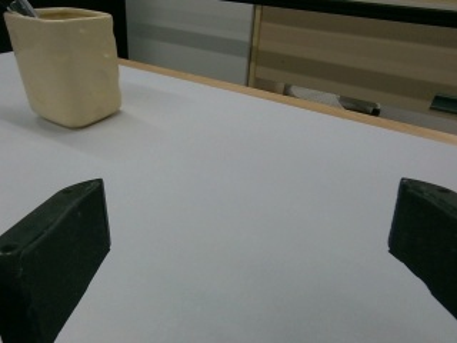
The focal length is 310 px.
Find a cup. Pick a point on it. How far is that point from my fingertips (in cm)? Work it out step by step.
Where the fingertips would meet: pixel (246, 189), depth ≈ 11.2 cm
Cup: pixel (66, 65), depth ≈ 29.6 cm
Ahead = object depth − fingertip depth = 29.6 − 11.2 = 18.4 cm
Right of the fingertips ≈ -15.8 cm
Down from the fingertips ≈ -10.8 cm
Distance = √(ahead² + right² + down²) = √(18.4² + (-15.8)² + (-10.8)²) = 26.5 cm
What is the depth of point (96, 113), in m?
0.34
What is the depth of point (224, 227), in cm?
22.3
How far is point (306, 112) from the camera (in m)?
0.42
